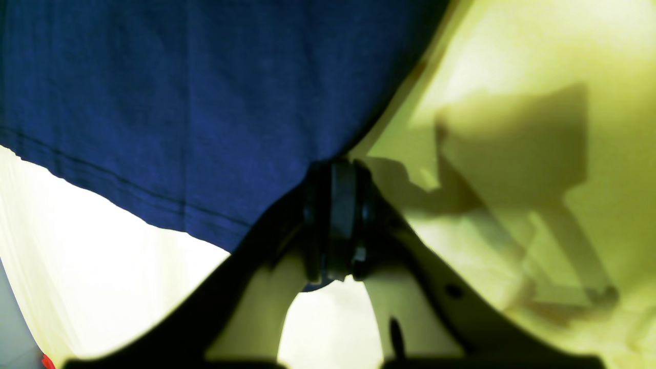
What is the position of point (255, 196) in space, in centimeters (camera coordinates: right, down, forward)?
(-4.1, 0.4, 14.5)

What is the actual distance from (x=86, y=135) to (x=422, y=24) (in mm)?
218

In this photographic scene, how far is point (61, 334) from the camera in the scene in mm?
424

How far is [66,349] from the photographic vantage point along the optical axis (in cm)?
43.8

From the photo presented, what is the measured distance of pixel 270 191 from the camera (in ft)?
0.458

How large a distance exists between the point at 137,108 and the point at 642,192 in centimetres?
22.4

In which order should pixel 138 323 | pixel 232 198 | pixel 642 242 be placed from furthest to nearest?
pixel 138 323
pixel 232 198
pixel 642 242

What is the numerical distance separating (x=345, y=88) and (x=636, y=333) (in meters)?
0.133

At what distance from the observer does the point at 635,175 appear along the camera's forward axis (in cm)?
8.0

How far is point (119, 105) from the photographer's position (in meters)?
0.164

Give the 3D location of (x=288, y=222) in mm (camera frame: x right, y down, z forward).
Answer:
(-13, 10, 80)

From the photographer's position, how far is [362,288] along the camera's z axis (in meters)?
0.139

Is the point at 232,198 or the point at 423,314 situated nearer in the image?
the point at 423,314

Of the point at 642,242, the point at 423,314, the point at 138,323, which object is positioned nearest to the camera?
the point at 423,314

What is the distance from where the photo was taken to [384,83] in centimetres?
9.7

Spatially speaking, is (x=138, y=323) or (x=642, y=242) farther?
(x=138, y=323)

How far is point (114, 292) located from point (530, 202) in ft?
1.188

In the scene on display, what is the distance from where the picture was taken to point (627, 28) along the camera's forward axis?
70 mm

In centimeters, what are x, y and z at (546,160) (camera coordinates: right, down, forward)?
(6.8, -0.9, 8.8)

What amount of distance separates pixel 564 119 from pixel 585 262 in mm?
50

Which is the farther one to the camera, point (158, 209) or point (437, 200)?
point (158, 209)

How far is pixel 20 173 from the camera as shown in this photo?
288 mm

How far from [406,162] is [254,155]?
73 millimetres
